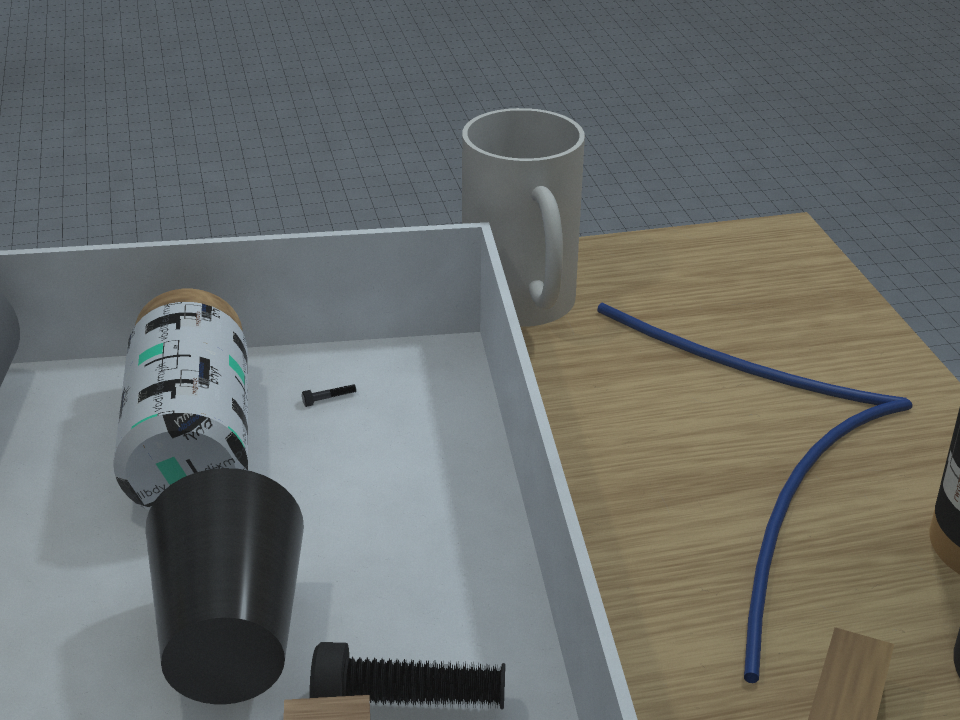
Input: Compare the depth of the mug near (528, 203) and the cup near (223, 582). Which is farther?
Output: The more distant is the mug.
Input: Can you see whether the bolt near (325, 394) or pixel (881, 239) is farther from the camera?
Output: I'd go with pixel (881, 239).
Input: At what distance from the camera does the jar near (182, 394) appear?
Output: I'd say 68.6 cm.
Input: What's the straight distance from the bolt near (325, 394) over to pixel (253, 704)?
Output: Estimated: 22.2 cm.
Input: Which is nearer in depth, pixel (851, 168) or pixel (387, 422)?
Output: The closer one is pixel (387, 422).
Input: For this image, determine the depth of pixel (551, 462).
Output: Maybe 63.3 cm.
